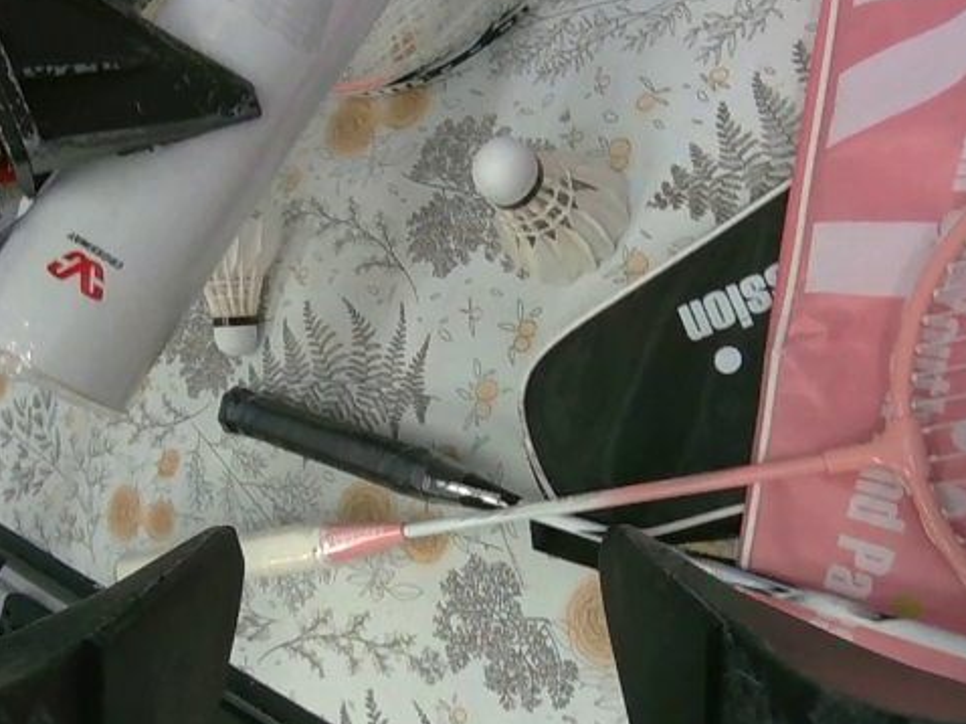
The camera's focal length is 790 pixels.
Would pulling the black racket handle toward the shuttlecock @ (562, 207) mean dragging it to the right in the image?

yes

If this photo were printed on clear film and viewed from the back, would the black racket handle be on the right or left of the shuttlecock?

right

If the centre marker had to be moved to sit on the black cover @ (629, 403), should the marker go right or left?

right

